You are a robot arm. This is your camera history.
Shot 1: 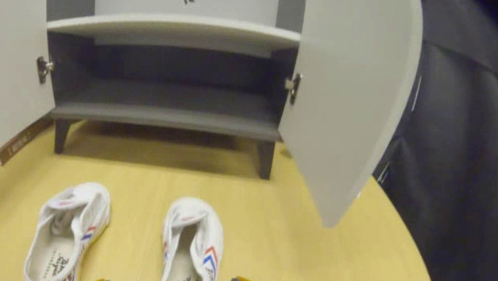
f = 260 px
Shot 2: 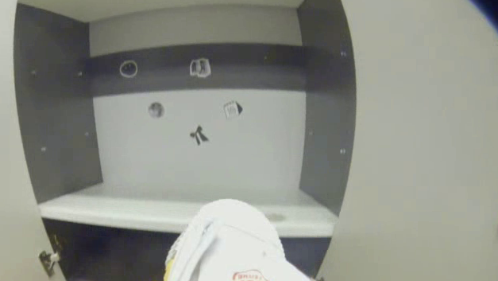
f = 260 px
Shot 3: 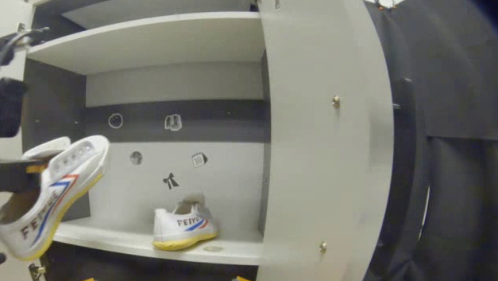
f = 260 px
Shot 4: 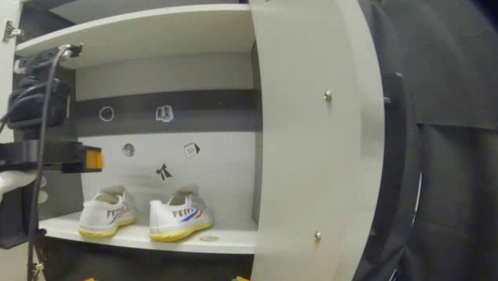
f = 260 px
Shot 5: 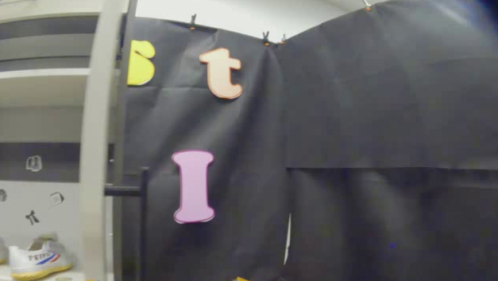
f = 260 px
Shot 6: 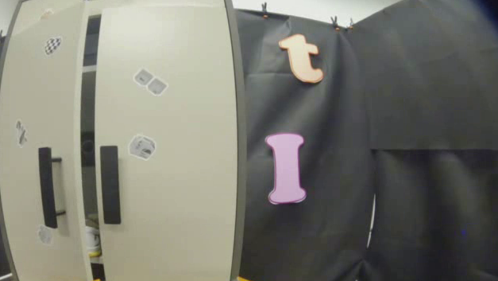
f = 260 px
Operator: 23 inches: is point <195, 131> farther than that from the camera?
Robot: No.
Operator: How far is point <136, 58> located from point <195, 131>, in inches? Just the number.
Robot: 7.5
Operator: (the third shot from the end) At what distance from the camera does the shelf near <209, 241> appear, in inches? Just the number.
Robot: 16.0
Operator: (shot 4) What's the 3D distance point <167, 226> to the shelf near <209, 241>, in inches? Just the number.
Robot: 3.1
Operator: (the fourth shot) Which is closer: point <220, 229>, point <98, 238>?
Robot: point <98, 238>
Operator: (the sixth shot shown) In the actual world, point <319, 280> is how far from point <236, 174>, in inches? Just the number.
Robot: 37.4
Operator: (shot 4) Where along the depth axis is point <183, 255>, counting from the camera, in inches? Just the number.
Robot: 24.7
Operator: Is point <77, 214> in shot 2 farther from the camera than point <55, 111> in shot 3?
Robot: No.
